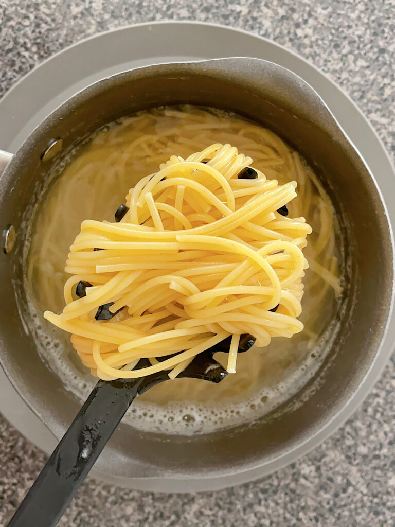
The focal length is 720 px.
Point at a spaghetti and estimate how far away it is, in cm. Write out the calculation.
Location: (185, 267)
Opposite edges: (71, 339), (294, 196)
Span in the image = sqrt((294 - 71)^2 + (339 - 196)^2) = 265 px
Real span ≈ 10.0 cm
Depth = focal length * real span / span in the image = 720 * 10.0 / 265 = 27.2 cm
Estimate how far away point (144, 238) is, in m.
0.264
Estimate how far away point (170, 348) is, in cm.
27.0
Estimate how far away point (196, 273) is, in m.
0.267
